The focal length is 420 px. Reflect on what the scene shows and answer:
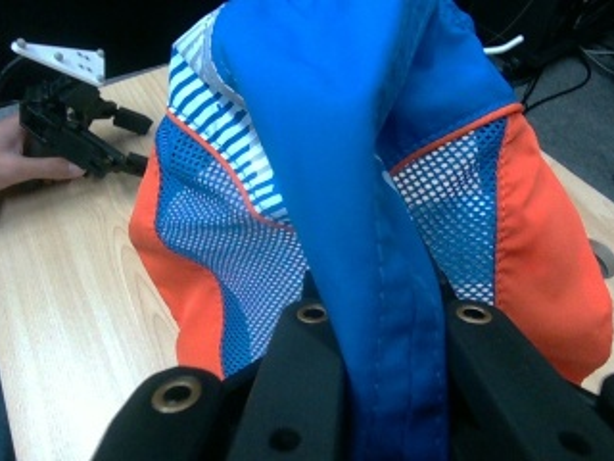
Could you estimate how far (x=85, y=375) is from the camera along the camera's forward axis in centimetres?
35.4

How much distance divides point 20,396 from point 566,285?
1.313 ft

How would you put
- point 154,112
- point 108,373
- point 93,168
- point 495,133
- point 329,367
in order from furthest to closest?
point 154,112, point 93,168, point 108,373, point 495,133, point 329,367

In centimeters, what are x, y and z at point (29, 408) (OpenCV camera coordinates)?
(-21.9, 14.1, 33.9)

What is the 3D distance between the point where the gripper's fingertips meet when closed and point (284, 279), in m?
0.02

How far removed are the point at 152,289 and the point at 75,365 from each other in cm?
8.7

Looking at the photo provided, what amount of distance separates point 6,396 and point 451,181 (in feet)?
1.30

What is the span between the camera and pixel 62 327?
1.245 ft

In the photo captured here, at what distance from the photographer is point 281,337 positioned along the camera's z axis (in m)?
0.07

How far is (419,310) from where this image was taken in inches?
2.81

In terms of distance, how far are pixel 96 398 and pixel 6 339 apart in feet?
0.35

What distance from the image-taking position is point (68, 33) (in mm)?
1320

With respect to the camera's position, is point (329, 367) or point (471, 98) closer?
point (329, 367)

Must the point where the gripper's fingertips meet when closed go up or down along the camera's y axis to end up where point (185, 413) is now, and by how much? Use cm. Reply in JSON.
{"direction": "down", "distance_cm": 1.8}

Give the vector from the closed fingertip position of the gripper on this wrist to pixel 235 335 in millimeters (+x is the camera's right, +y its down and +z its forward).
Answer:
(-35, 24, 13)

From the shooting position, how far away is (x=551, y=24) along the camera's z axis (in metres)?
1.47

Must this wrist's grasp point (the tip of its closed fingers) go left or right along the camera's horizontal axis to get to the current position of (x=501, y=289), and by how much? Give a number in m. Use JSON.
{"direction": "right", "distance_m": 0.035}

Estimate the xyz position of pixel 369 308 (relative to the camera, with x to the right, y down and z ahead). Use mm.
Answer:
(11, 13, 70)

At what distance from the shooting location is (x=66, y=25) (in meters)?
1.30

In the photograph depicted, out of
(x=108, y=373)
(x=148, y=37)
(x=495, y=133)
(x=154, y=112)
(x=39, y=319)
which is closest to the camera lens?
(x=495, y=133)

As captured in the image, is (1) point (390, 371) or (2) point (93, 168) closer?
(1) point (390, 371)

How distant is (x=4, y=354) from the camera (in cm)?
36.6

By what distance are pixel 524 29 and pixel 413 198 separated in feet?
5.79

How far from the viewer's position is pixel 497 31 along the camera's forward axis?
1542mm

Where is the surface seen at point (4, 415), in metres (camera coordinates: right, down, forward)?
(-0.274, 0.169, 0.391)

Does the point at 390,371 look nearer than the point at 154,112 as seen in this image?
Yes
